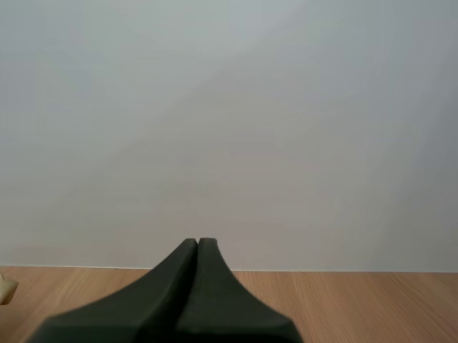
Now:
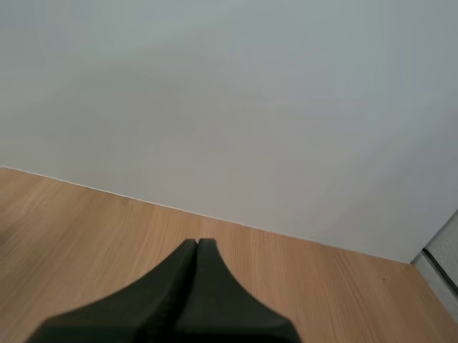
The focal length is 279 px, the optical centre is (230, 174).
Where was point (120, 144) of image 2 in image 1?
[142, 214]
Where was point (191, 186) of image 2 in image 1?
[218, 241]
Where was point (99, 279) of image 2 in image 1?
out of view
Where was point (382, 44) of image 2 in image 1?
[352, 59]
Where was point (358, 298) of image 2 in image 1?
[439, 320]
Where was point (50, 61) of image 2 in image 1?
[71, 153]
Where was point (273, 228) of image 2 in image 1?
[314, 266]
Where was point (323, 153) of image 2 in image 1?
[336, 171]
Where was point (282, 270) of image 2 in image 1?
[338, 306]
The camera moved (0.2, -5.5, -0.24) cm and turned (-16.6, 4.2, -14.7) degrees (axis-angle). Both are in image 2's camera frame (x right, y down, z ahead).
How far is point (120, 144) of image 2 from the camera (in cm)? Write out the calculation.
Same point in image 1: (142, 214)
Lens distortion: small
With the camera's turn undone = (142, 214) rotated by (16.6, -4.2, 14.7) degrees = (121, 106)
Parallax in y = 106 - 144 = -38 px
Pixels from centre = 106 - 174 = -68 px
Depth = (focal length * move down - pixels from centre * move ahead) / parallax = (279 * (-5.5) - (-68) * (-0.24)) / (-38) = (-1534.5 - 16.32) / (-38) = -1550.82 / (-38) = 40.8 cm
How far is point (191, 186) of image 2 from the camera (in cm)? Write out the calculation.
Same point in image 1: (218, 241)
Lens distortion: small
With the camera's turn undone = (218, 241) rotated by (16.6, -4.2, 14.7) degrees = (192, 152)
Parallax in y = 152 - 186 = -34 px
Pixels from centre = 152 - 174 = -22 px
Depth = (focal length * move down - pixels from centre * move ahead) / parallax = (279 * (-5.5) - (-22) * (-0.24)) / (-34) = (-1534.5 - 5.28) / (-34) = -1539.78 / (-34) = 45.3 cm
